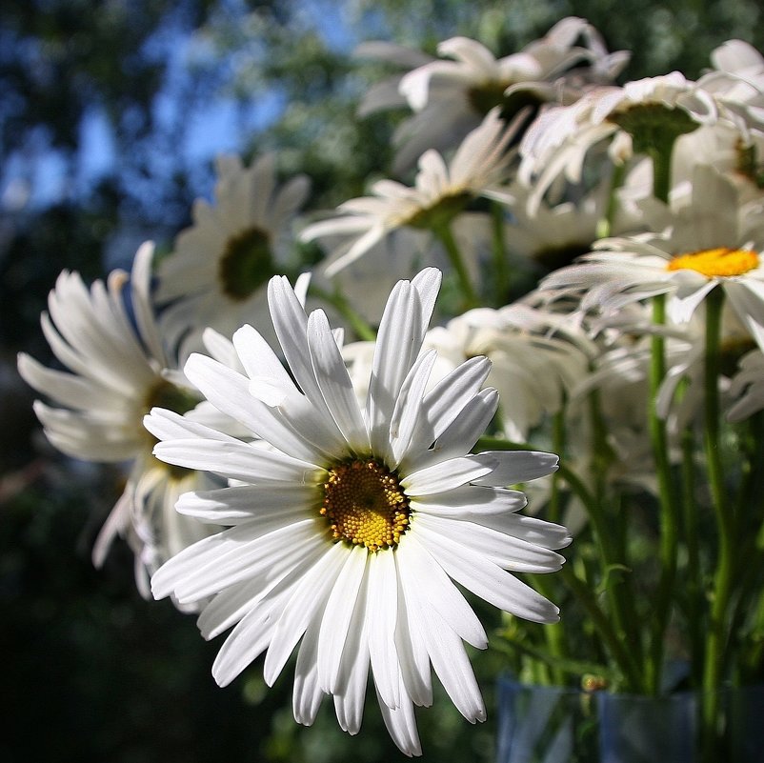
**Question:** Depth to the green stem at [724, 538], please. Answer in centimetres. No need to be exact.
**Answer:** 31 cm.

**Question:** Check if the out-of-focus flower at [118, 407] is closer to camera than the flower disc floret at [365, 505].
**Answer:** No.

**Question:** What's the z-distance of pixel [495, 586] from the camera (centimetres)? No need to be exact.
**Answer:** 24 cm.

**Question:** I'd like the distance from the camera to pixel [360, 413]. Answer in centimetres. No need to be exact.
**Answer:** 26 cm.

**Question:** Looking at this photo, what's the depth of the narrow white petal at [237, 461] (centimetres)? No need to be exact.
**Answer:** 26 cm.

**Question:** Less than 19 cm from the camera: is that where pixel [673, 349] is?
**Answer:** No.

